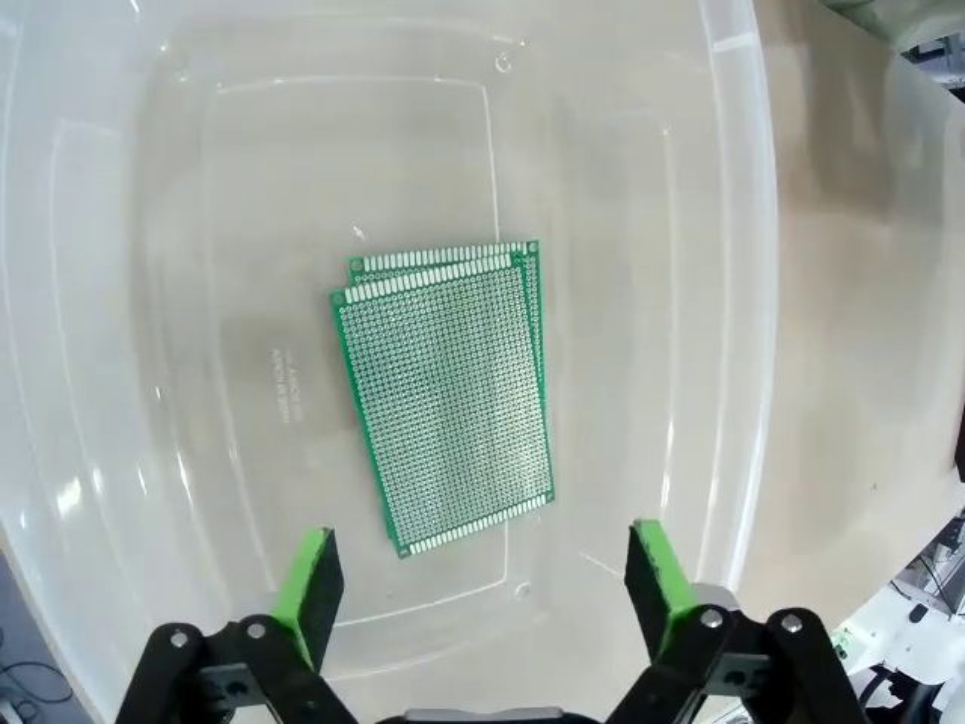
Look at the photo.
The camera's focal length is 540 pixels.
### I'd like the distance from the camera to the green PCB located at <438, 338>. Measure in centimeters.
The green PCB located at <438, 338> sits 21.8 cm from the camera.

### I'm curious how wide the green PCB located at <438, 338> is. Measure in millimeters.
In reality, the green PCB located at <438, 338> is 80 mm wide.

